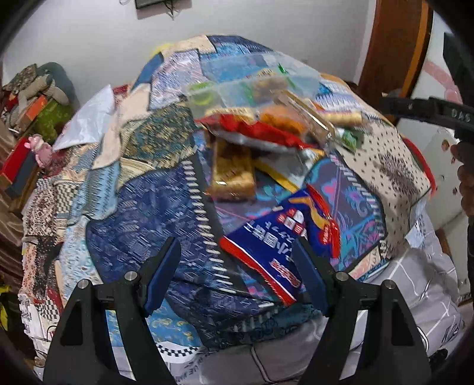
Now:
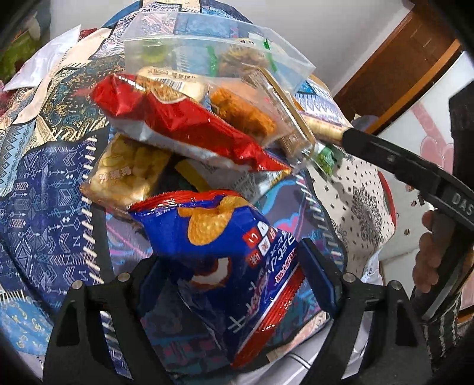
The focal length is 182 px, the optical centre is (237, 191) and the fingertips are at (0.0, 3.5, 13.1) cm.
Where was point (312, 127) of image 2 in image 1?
[331, 120]
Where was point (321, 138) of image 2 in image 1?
[340, 125]
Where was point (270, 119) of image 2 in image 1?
[299, 123]
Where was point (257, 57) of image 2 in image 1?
[278, 81]
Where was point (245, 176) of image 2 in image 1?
[295, 159]
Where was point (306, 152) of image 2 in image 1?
[330, 137]
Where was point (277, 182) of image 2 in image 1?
[316, 162]
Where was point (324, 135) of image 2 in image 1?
[341, 122]
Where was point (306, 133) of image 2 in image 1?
[327, 125]
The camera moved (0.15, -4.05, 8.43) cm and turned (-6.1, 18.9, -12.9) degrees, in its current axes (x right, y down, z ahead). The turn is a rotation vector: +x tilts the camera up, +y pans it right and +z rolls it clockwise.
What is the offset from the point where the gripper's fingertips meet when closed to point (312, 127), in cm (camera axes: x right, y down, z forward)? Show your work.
Same point in image 1: (331, 120)
Lens distortion: too large to triangulate
Estimated depth ≈ 18.9 cm
Right of the camera ≈ 8.6 cm
Down from the camera ≈ -7.4 cm
From the fingertips = (right, down, depth) - fingertips = (8.6, -7.4, 18.9) - (0.0, 3.5, 13.1) = (8.6, -10.9, 5.8) cm
Between the fingers? no
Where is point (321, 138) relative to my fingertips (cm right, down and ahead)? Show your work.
Same point in image 1: (340, 125)
Lens distortion: too large to triangulate
Estimated depth ≈ 19.1 cm
Right of the camera ≈ 9.8 cm
Down from the camera ≈ -6.2 cm
From the fingertips = (right, down, depth) - fingertips = (9.8, -6.2, 19.1) - (0.0, 3.5, 13.1) = (9.8, -9.7, 6.0) cm
Between the fingers? no
